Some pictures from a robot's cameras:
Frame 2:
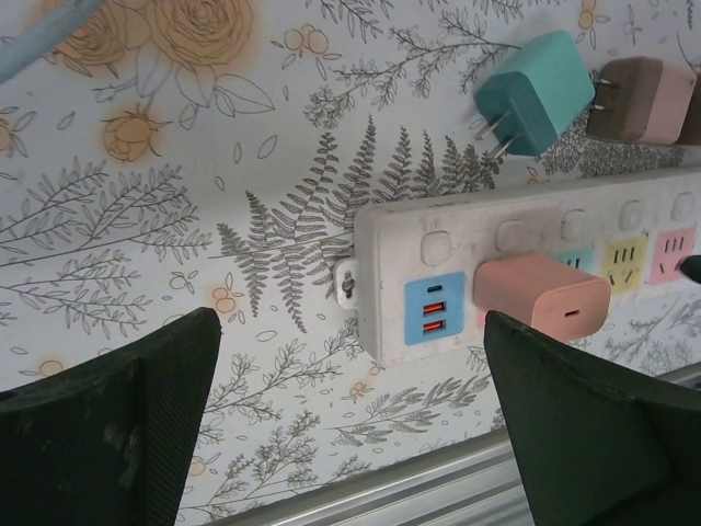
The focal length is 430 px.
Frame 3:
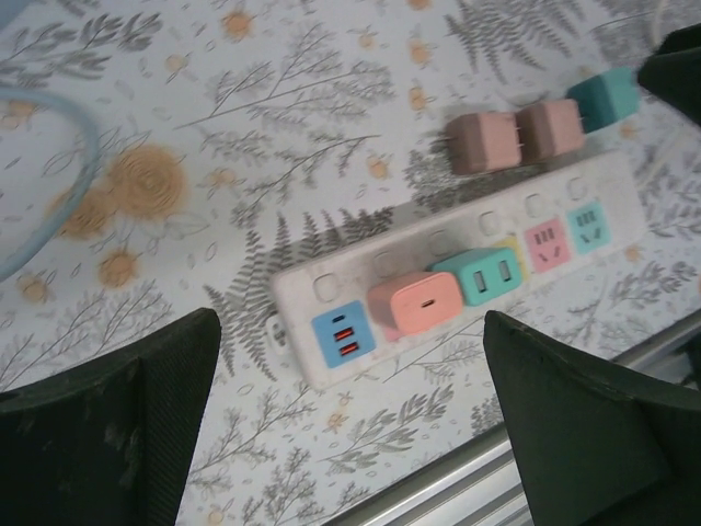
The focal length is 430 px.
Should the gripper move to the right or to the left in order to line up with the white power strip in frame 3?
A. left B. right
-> B
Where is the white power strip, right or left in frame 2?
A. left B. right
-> B
